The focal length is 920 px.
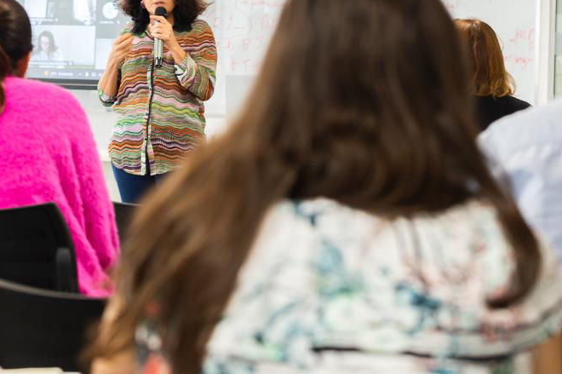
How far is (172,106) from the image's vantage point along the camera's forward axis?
3.65 m

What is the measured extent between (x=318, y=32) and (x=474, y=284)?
27 cm

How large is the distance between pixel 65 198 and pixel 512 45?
123 inches

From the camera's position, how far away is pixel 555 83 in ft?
15.8

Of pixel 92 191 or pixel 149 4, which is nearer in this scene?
pixel 92 191

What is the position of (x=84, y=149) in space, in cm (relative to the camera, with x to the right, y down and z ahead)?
(-49, -9, 231)

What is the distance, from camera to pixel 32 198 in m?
2.20

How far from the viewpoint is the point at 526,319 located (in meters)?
0.83

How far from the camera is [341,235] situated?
0.80m

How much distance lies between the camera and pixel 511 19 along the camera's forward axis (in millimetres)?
4766

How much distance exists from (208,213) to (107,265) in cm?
162

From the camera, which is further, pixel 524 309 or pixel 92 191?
pixel 92 191

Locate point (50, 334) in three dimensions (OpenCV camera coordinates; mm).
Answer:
(-363, 232, 1451)

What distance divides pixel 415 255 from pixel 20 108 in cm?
158

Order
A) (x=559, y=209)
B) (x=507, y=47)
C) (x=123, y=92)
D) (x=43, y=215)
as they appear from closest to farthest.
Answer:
(x=559, y=209)
(x=43, y=215)
(x=123, y=92)
(x=507, y=47)

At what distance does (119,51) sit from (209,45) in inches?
13.9

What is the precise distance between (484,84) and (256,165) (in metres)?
2.27

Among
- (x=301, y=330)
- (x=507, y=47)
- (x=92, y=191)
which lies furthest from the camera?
(x=507, y=47)

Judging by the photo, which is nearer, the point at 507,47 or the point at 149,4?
the point at 149,4

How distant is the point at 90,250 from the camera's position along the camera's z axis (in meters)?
2.26

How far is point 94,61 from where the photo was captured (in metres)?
4.86

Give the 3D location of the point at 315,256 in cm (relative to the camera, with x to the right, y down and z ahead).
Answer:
(3, 6, 79)

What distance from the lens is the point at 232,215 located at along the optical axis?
794 millimetres
